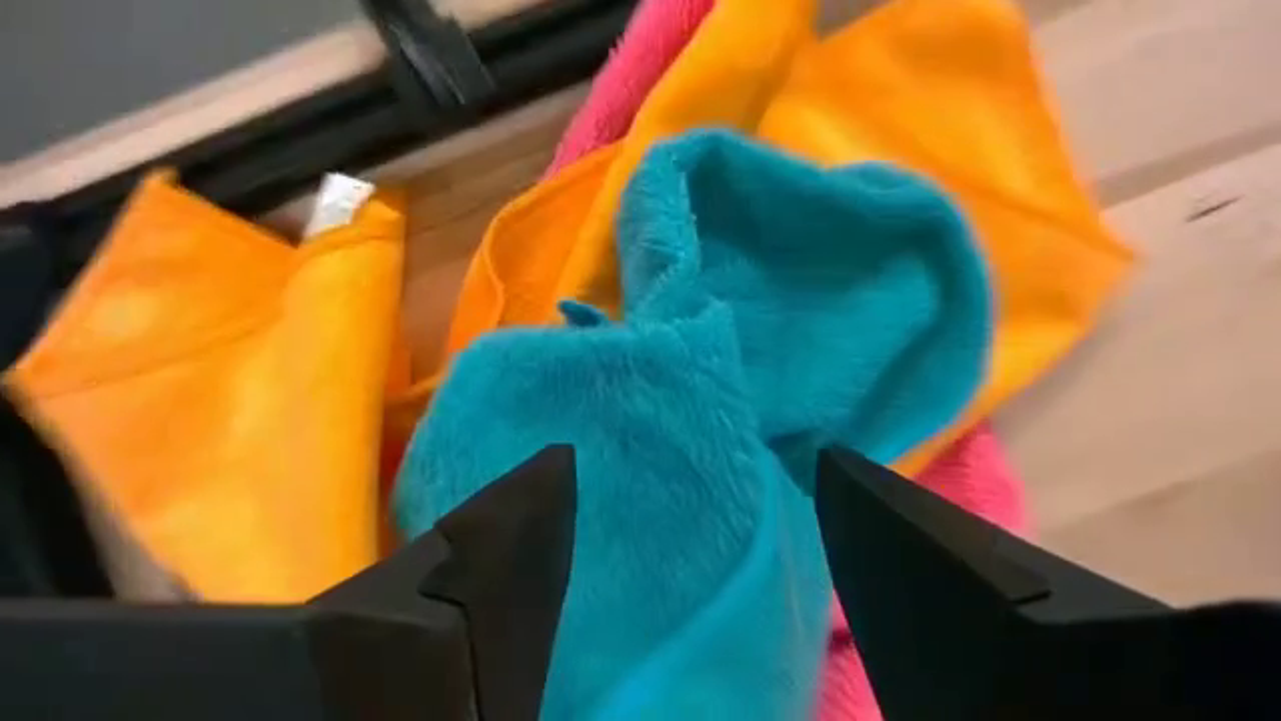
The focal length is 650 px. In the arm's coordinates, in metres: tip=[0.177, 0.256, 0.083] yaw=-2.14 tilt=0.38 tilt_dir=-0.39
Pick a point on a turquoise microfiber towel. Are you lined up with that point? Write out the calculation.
Turquoise microfiber towel: pixel (699, 401)
Where the gripper would land: (702, 456)
Error right in the picture ≈ -0.001 m
Error up in the picture ≈ 0.012 m
Picture right, in the arm's axes = (cos(yaw), sin(yaw)) = (cos(-2.14), sin(-2.14)) = (-0.539, -0.842)
Picture up, in the arm's axes = (-sin(yaw), cos(yaw)) = (0.842, -0.539)
Move = error right * picture right + error up * picture up = -0.001 * (-0.539, -0.842) + 0.012 * (0.842, -0.539) = (0.011, -0.006) m
Goal = tip + move = (0.177, 0.256) + (0.011, -0.006) = (0.188, 0.250) m
Distance to move = sqrt(0.011^2 + (-0.006)^2) = 0.013 m
Lined up (within 0.02 m)? 0.013 < 0.02, so yes
